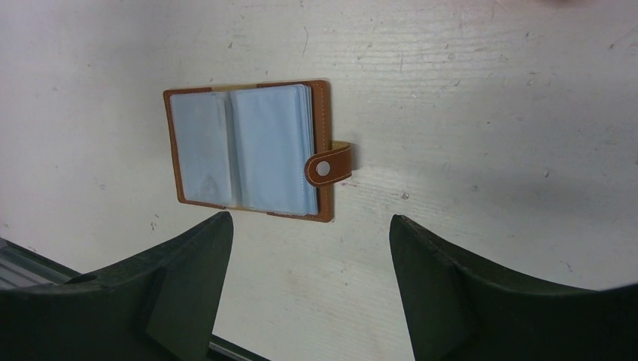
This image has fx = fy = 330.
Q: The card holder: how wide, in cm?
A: 9.9 cm
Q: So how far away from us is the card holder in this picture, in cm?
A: 25.4 cm
